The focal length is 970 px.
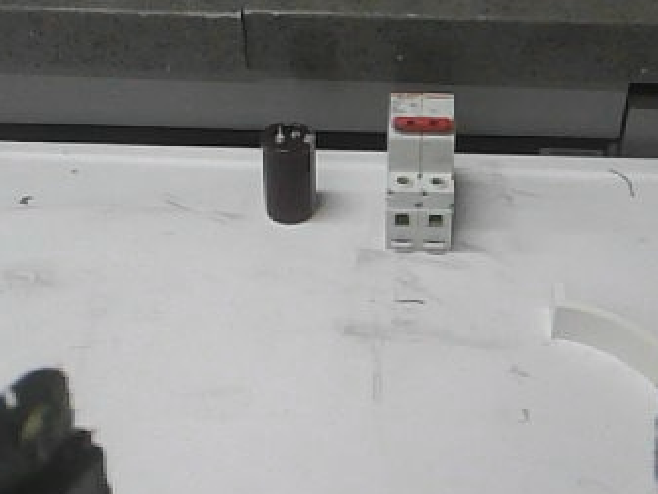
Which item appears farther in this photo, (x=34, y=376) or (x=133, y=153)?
(x=133, y=153)

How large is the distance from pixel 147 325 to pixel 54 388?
0.39 meters

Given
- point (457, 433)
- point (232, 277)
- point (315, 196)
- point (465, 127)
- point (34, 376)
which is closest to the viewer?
point (34, 376)

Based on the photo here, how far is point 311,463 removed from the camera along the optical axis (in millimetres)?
428

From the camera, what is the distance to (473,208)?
0.56 meters

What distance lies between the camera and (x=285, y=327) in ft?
1.61

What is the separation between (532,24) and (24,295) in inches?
12.20

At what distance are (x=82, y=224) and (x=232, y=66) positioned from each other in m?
0.13

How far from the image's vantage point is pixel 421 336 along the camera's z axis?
483 millimetres

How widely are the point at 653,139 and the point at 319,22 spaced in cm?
21.9

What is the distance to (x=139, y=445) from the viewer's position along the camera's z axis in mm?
438

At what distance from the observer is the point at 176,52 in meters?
0.57

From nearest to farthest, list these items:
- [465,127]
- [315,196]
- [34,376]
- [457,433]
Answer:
[34,376] < [457,433] < [315,196] < [465,127]

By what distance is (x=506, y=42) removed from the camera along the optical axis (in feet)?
1.78

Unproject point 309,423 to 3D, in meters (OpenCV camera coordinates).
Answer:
(-0.009, 0.079, 0.444)

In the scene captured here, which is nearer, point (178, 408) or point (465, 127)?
point (178, 408)

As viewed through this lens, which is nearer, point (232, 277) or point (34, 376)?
point (34, 376)

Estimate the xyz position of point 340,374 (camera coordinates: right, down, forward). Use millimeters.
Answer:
(6, 60, 467)

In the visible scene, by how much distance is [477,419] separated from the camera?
0.44 metres

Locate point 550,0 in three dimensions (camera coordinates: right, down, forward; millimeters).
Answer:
(128, -142, 550)

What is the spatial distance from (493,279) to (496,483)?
0.13 metres

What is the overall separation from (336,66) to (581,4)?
14.5 centimetres

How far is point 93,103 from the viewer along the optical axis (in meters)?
0.61
